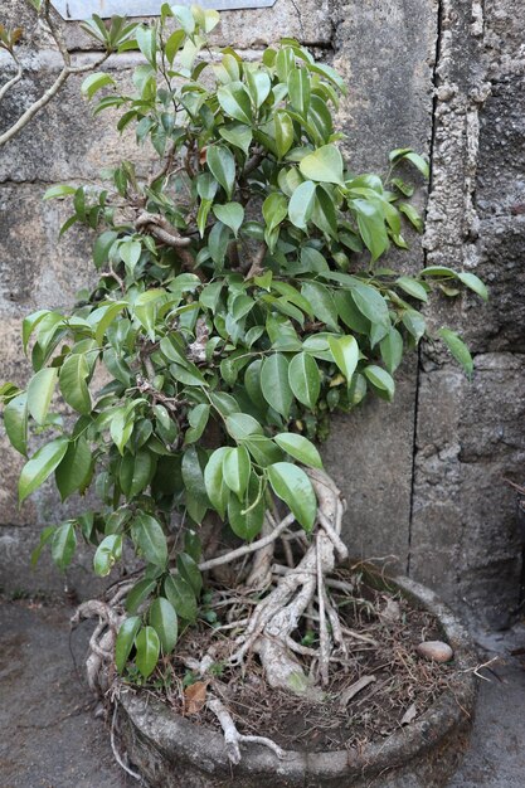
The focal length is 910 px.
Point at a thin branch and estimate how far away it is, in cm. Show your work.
Location: (248, 548)
Opposite edges: (200, 570), (293, 519)
Span in the image = sqrt((293 - 200)^2 + (570 - 519)^2) = 106 px
Physical span ≈ 13.3 cm
Distance = focal length * physical span / span in the image = 910 * 13.3 / 106 = 114.2 cm
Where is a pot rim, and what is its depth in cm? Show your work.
Location: (324, 762)
Opposite edges: (155, 747), (475, 686)
Span in the image = sqrt((475 - 155)^2 + (747 - 686)^2) = 326 px
Physical span ≈ 34.3 cm
Distance = focal length * physical span / span in the image = 910 * 34.3 / 326 = 95.7 cm
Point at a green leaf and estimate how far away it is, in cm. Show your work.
Location: (217, 481)
Opposite edges: (215, 450), (220, 516)
Span in the image = sqrt((220 - 215)^2 + (516 - 450)^2) = 66 px
Physical span ≈ 6.4 cm
Distance = focal length * physical span / span in the image = 910 * 6.4 / 66 = 88.2 cm
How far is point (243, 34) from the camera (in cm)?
117.9
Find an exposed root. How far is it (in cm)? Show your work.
Location: (236, 735)
Opposite edges: (208, 708), (281, 759)
Span in the image = sqrt((281 - 208)^2 + (759 - 708)^2) = 89 px
Physical span ≈ 9.3 cm
Distance = focal length * physical span / span in the image = 910 * 9.3 / 89 = 95.1 cm
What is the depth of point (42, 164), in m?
1.243
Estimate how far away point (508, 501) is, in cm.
128.1
